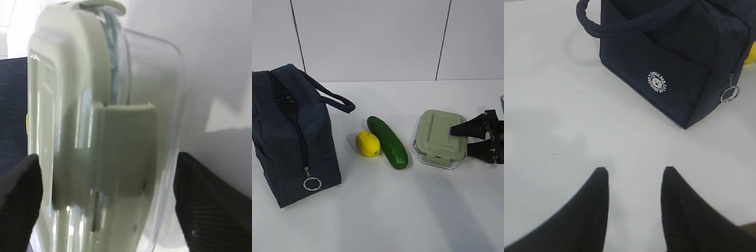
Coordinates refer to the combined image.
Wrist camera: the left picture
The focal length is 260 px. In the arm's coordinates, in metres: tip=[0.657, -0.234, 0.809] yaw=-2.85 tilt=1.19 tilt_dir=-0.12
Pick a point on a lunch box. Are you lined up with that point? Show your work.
Lunch box: at (96, 132)
Where the gripper would land if lowered vertically: (166, 163)
Error right in the picture ~ 0.028 m (measured in the arm's xy plane; from this camera angle, the point appears left of the landing spot)
Error up in the picture ~ 0.022 m
Picture right, in the arm's axes = (cos(yaw), sin(yaw)) = (cos(-2.85), sin(-2.85)) = (-0.958, -0.287)
Picture up, in the arm's axes = (-sin(yaw), cos(yaw)) = (0.287, -0.958)
Move = error right * picture right + error up * picture up = 0.028 * (-0.958, -0.287) + 0.022 * (0.287, -0.958) = (-0.021, -0.029) m
New position = tip + move = (0.657, -0.234) + (-0.021, -0.029) = (0.636, -0.263) m
Length of the move = sqrt((-0.021)**2 + (-0.029)**2) = 0.036 m
Lined up (within 0.02 m)? 0.036 >= 0.02, so no
